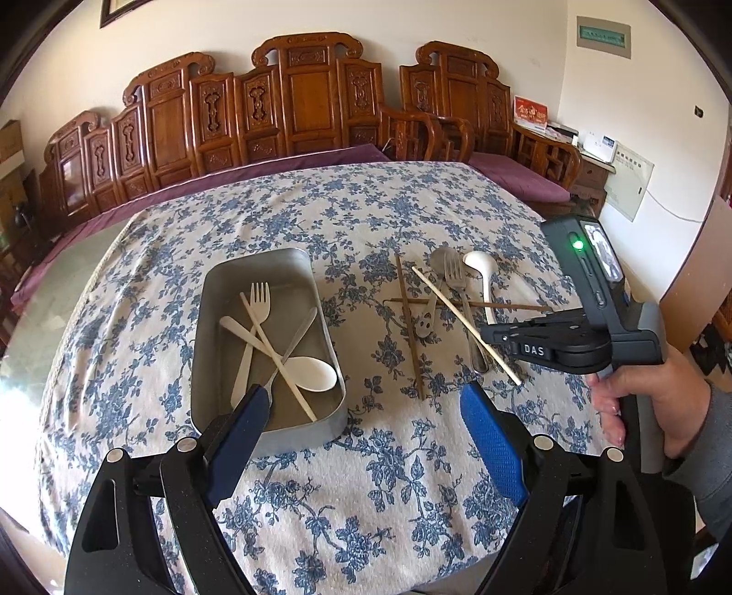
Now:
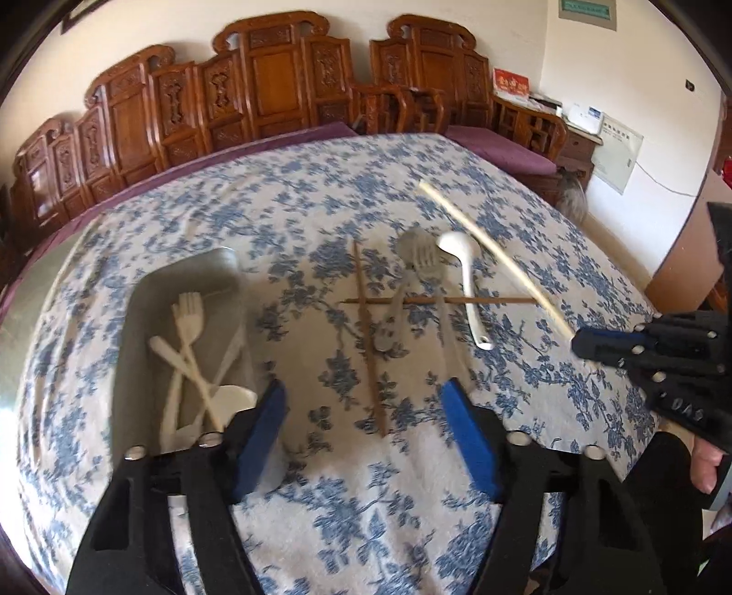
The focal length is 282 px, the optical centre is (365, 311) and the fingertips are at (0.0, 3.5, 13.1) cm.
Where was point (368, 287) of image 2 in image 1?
[409, 290]
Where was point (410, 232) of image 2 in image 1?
[440, 250]
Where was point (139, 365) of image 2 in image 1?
[210, 339]
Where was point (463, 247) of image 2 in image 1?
[484, 264]
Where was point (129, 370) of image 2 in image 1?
[203, 341]
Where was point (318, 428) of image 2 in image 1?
[372, 392]
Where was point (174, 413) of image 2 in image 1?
[246, 377]
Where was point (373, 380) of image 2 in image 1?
[415, 358]
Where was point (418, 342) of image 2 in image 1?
[448, 333]
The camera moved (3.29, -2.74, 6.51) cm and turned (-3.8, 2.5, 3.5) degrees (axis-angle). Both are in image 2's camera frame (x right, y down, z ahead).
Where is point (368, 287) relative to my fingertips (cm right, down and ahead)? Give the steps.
In image 1: (409, 290)
Lens distortion: small
Without the rotation = (409, 290) rotated by (3.8, -2.5, -3.5) degrees = (395, 269)
Parallax in x = 395 − 368 = 27 px
Pixels from centre = 395 − 365 = 30 px
Depth = (focal length × move right − pixels from centre × move ahead) / parallax = (282 × 3.29 − 30 × 6.51) / 27 = (927.78 − 195.3) / 27 = 732.48 / 27 = 27.1 cm
Right of the camera = (x − centre x) × depth / focal length = (368 − 365) × 27.1 / 282 = 0.3 cm
Down from the camera = (y − centre y) × depth / focal length = (287 − 311) × 27.1 / 282 = -2.3 cm
Offset = (right, down, depth) − fingertips = (0.3, -2.3, 27.1) − (0.0, 3.5, 13.1) = (0.3, -5.8, 14.0) cm
Is that point where the fingertips would close? no
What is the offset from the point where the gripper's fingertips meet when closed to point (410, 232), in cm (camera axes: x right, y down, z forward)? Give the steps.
In image 1: (440, 250)
Lens distortion: too large to triangulate
Depth by eye ≈ 30.8 cm
Right of the camera ≈ 5.1 cm
Down from the camera ≈ -8.9 cm
Offset = (right, down, depth) − fingertips = (5.1, -8.9, 30.8) − (0.0, 3.5, 13.1) = (5.1, -12.4, 17.7) cm
Is that point where the fingertips would close? no
